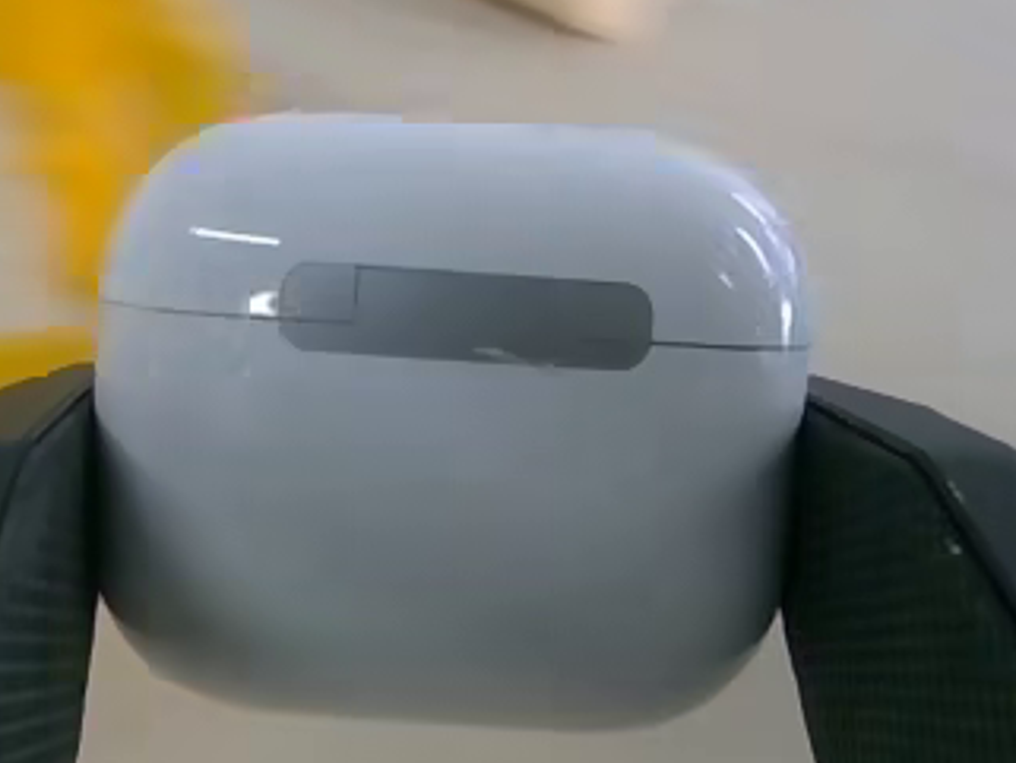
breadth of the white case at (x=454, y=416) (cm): 4.9
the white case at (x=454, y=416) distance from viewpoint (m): 0.086
